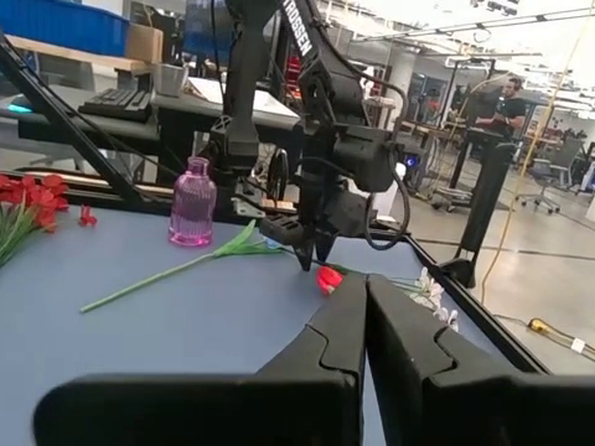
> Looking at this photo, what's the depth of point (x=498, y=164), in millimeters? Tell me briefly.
Estimated at 2540 millimetres.
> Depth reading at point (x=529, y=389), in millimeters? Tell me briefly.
I'd estimate 32 millimetres.
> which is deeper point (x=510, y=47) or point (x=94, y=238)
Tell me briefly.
It would be point (x=510, y=47).
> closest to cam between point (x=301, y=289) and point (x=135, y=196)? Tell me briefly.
Should be point (x=301, y=289).
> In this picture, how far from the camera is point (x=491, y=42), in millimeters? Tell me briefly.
Point (x=491, y=42) sits about 4567 millimetres away.
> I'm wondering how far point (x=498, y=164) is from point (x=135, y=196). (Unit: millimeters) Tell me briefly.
Around 2474 millimetres.
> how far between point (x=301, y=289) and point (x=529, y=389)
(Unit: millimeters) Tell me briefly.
It's about 521 millimetres.
